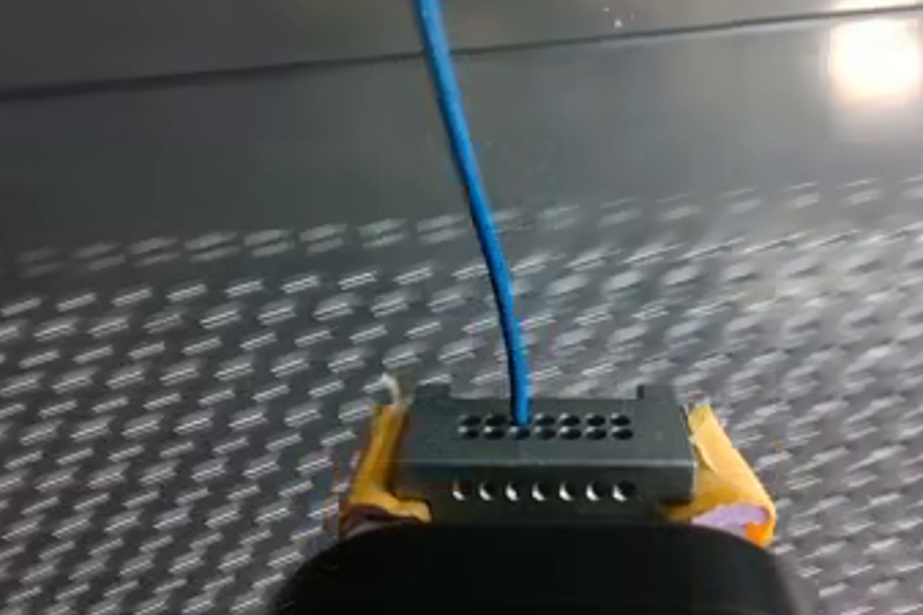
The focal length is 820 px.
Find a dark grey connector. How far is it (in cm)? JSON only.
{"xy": [547, 441], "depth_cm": 11.6}
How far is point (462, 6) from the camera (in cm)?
25.2
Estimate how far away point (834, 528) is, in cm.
31.3
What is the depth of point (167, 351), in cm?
29.2
